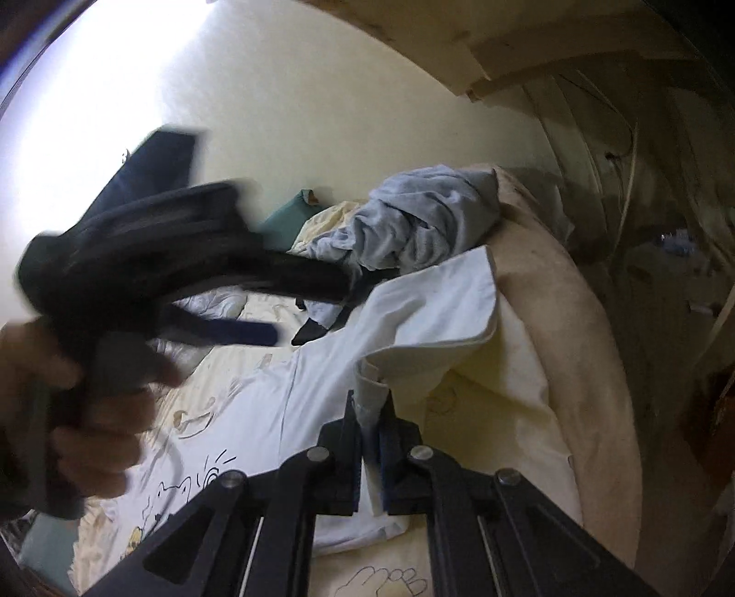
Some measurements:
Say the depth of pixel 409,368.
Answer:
Roughly 13.4 cm from the viewpoint.
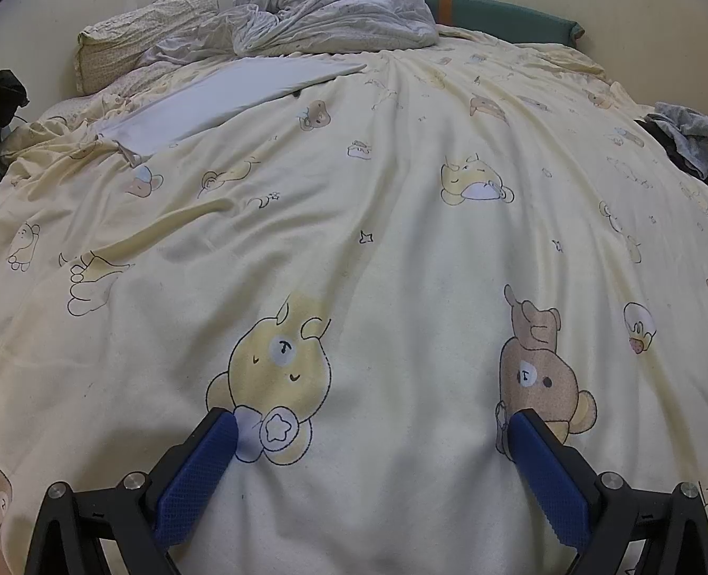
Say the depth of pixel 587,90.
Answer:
Roughly 49.7 cm from the viewpoint.
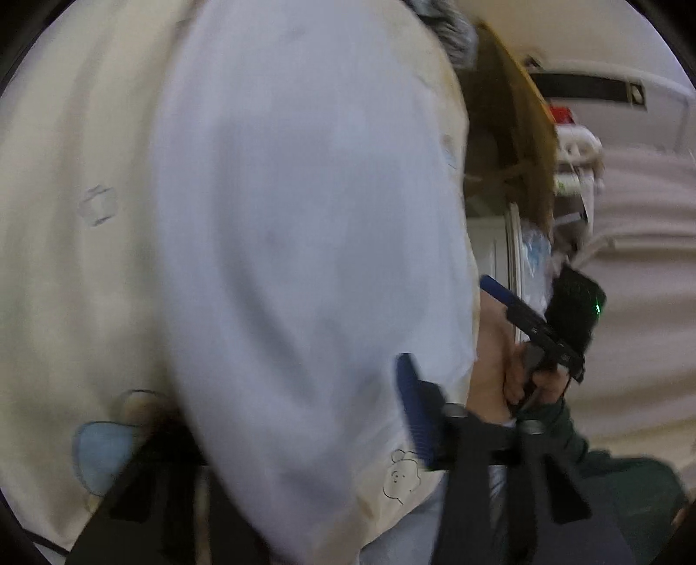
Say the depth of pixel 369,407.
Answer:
Roughly 15.2 cm from the viewpoint.
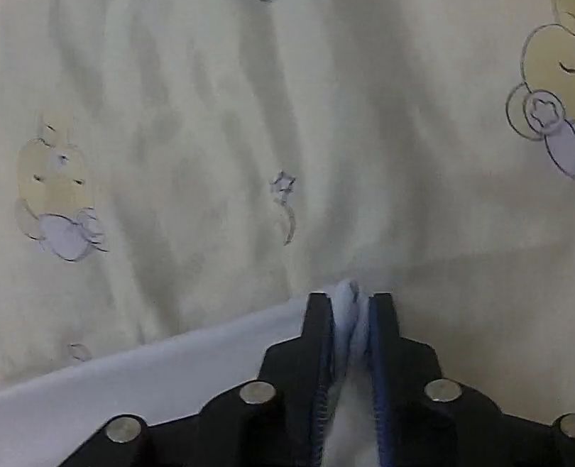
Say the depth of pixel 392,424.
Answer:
Roughly 7.5 cm from the viewpoint.
